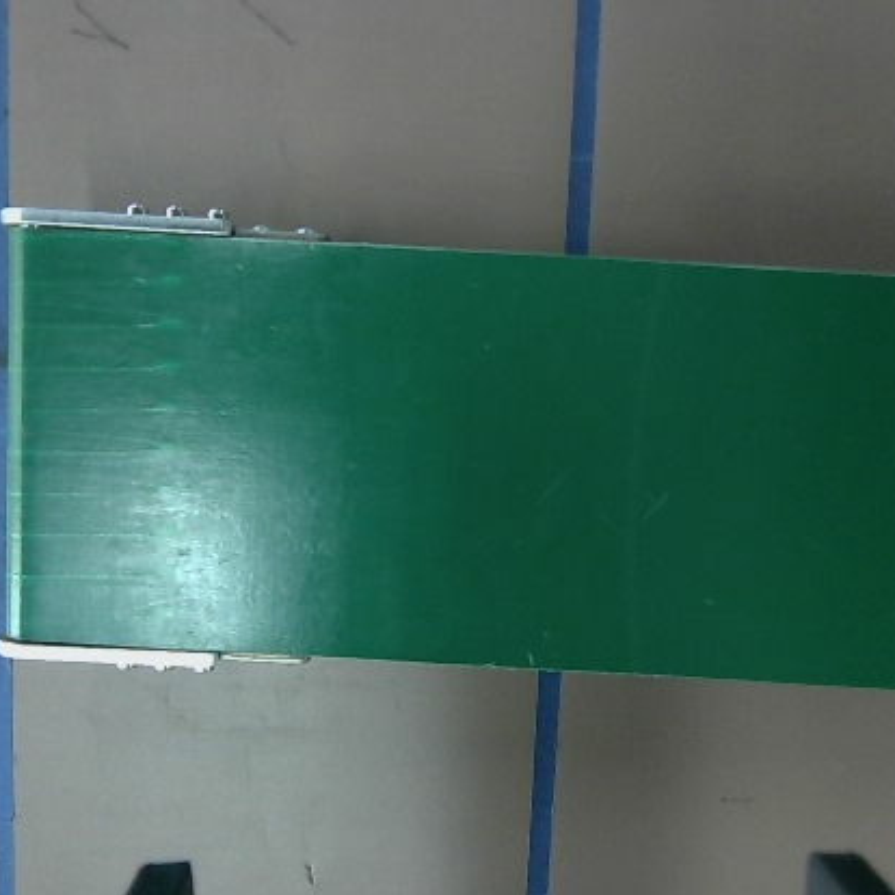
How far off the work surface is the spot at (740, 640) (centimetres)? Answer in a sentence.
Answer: It's 7.2 centimetres up.
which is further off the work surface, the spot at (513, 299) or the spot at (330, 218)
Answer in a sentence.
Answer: The spot at (513, 299) is higher.
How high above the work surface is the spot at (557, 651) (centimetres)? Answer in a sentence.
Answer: It's 7.3 centimetres up.
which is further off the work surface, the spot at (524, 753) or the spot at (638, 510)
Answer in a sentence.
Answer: The spot at (638, 510) is higher.
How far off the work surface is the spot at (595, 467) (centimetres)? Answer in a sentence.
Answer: Its height is 7.1 centimetres.
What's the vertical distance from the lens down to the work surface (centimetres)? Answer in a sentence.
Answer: It's 42.9 centimetres up.
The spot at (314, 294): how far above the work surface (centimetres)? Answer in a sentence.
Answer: Its height is 7.0 centimetres.
